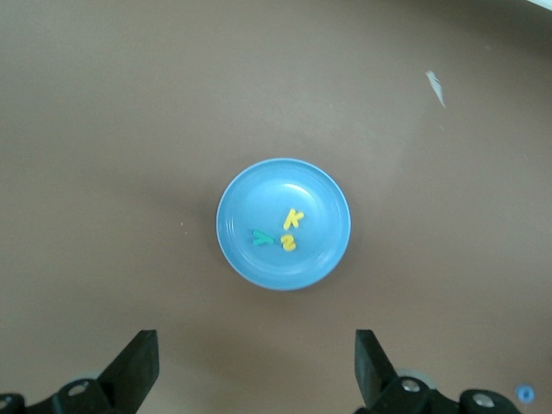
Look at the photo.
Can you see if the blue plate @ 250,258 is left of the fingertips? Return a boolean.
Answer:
true
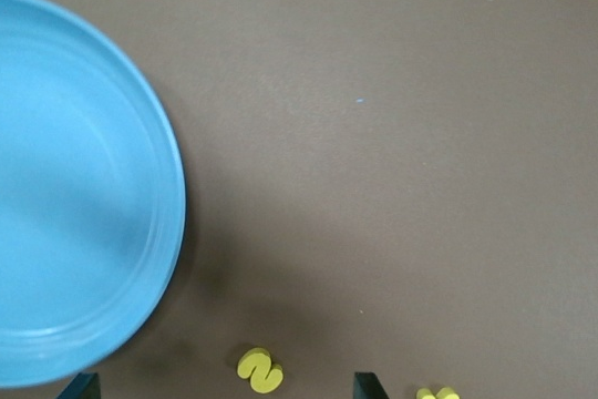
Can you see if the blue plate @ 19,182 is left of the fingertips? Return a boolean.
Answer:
true
